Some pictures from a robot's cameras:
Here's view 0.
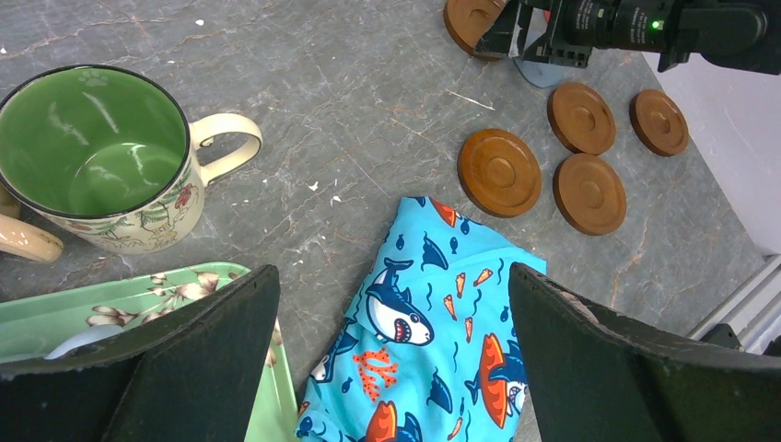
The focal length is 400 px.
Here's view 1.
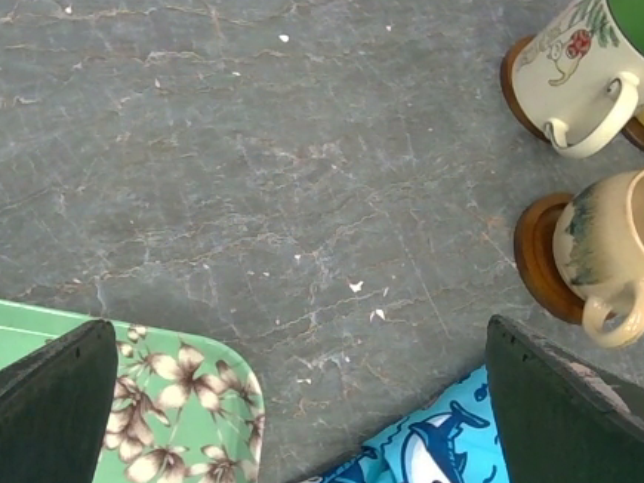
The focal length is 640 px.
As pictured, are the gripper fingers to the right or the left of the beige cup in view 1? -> left
